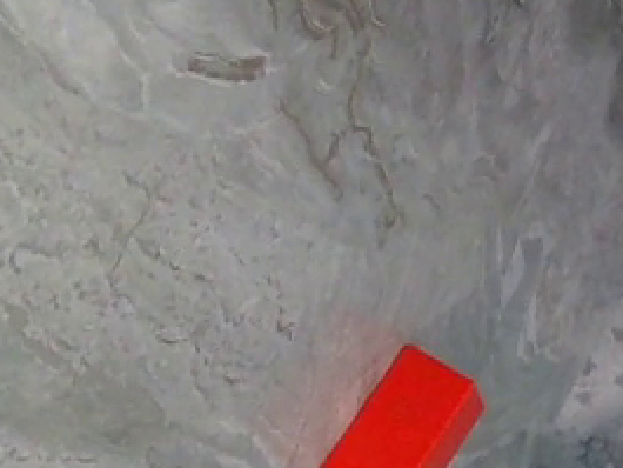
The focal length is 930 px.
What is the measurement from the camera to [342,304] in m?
0.280

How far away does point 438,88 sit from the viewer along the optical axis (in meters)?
0.268

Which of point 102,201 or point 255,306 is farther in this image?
point 255,306

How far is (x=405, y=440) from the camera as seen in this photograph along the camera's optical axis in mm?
320

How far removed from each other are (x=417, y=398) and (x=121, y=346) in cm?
14.9

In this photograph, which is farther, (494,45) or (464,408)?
(464,408)

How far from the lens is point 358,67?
23.0 cm

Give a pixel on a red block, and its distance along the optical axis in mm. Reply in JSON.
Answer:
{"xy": [398, 433], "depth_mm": 322}

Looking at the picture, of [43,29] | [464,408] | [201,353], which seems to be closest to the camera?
[43,29]

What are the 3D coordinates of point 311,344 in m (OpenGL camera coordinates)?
(0.000, -0.033, -0.276)

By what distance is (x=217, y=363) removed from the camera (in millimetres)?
238

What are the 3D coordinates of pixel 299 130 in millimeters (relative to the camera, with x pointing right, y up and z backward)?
(-3, 25, -221)

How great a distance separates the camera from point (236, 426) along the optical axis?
0.853ft

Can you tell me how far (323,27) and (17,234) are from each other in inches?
3.37

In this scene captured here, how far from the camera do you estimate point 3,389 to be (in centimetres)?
17.9

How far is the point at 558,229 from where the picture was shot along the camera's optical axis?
0.420 metres

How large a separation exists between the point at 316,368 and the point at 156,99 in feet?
0.426

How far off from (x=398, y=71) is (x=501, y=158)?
3.87 inches
